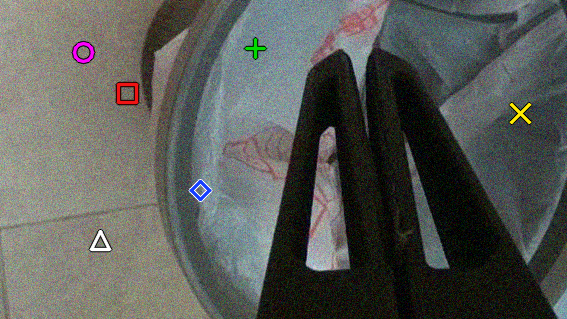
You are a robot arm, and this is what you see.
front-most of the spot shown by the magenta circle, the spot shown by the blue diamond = The spot shown by the blue diamond.
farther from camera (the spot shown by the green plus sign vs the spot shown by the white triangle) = The spot shown by the white triangle.
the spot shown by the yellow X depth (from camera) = 40.8 centimeters.
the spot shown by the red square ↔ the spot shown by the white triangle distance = 13.3 centimeters.
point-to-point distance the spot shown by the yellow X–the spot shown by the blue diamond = 21.9 centimeters.
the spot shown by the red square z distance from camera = 56.7 centimeters.
